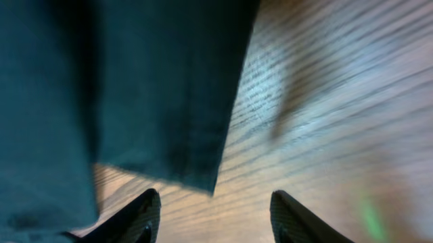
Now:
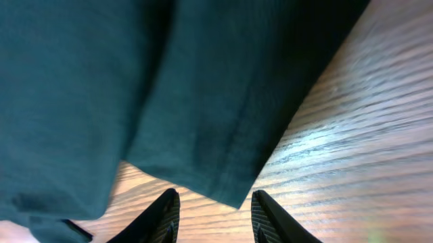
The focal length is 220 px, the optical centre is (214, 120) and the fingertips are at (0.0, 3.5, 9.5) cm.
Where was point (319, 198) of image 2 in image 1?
[291, 168]
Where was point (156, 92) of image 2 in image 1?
[105, 87]
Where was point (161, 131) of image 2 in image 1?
[122, 127]
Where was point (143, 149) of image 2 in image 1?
[110, 149]
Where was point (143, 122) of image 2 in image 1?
[104, 121]
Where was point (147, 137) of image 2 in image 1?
[110, 136]
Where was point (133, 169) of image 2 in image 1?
[110, 170]
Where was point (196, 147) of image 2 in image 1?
[159, 138]
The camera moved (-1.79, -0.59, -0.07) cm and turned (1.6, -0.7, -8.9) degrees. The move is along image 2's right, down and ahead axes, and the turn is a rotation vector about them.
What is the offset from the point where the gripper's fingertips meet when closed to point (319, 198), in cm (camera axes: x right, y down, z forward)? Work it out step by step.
Same point in image 1: (291, 168)
Lens distortion: small
Corrected for the turn = (291, 168) rotated by (-1.6, 0.7, 8.9) degrees = (286, 186)
Disparity in x = 286 - 319 = -33 px
Pixels from centre = 286 - 214 = 72 px
Depth = (focal length * move right - pixels from centre * move ahead) / disparity = (220 * (-1.79) - 72 * (-0.07)) / (-33) = (-393.8 - (-5.04)) / (-33) = -388.76 / (-33) = 11.8 cm
Right of the camera = (x - centre x) * depth / focal length = (319 - 214) * 11.8 / 220 = 5.6 cm
Down from the camera = (y - centre y) * depth / focal length = (198 - 120) * 11.8 / 220 = 4.2 cm
From the fingertips = (right, down, depth) - fingertips = (5.6, 4.2, 11.8) - (0.0, 3.5, 9.5) = (5.6, 0.7, 2.3) cm
Is that point where the fingertips would close? no
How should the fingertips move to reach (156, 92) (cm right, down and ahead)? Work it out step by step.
Same point in image 1: (105, 87)
Lens distortion: small
Corrected for the turn = (105, 87) rotated by (-1.6, 0.7, 8.9) degrees = (115, 77)
Disparity in x = 115 - 156 = -41 px
Pixels from centre = 115 - 214 = -99 px
Depth = (focal length * move right - pixels from centre * move ahead) / disparity = (220 * (-1.79) - (-99) * (-0.07)) / (-41) = (-393.8 - 6.93) / (-41) = -400.73 / (-41) = 9.8 cm
Right of the camera = (x - centre x) * depth / focal length = (156 - 214) * 9.8 / 220 = -2.6 cm
Down from the camera = (y - centre y) * depth / focal length = (92 - 120) * 9.8 / 220 = -1.2 cm
From the fingertips = (right, down, depth) - fingertips = (-2.6, -1.2, 9.8) - (0.0, 3.5, 9.5) = (-2.6, -4.7, 0.3) cm
Is that point where the fingertips would close? no
